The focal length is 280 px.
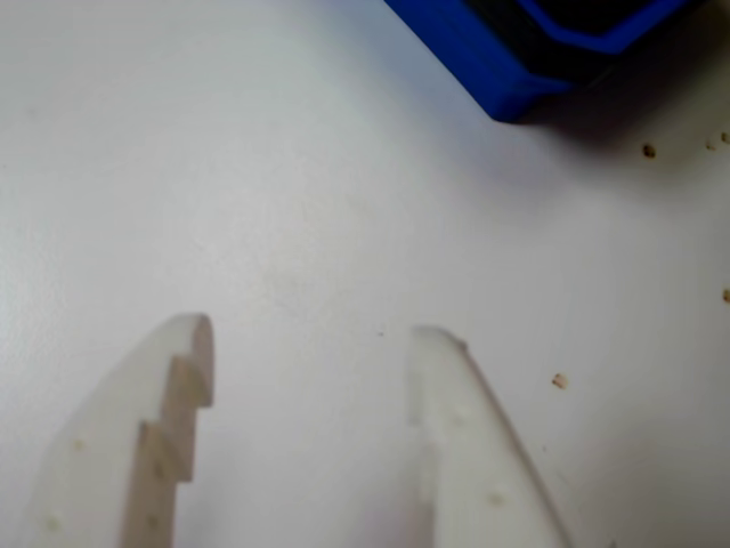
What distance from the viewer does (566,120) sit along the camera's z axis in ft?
0.865

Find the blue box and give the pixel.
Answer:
(489, 70)

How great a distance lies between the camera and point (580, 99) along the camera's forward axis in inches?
10.56
